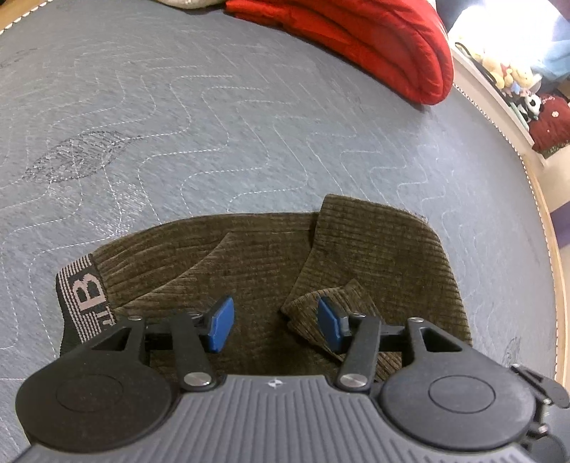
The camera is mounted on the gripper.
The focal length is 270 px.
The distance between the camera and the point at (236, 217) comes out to 9.5 in.
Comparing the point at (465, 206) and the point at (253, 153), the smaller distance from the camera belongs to the point at (253, 153).
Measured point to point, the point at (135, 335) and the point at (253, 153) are 10.1 in apart.
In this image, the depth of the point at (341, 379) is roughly 2.4 in.
